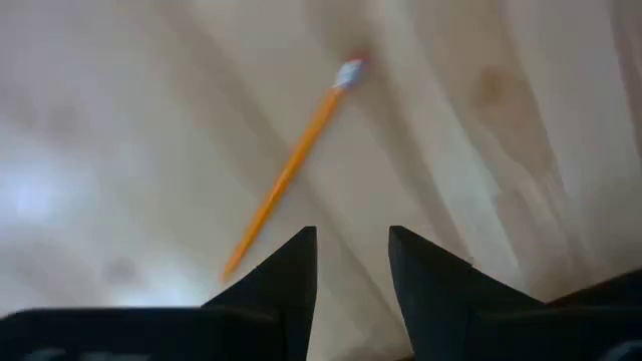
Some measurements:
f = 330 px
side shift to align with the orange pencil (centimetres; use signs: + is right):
-3.0
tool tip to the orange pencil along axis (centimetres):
9.9
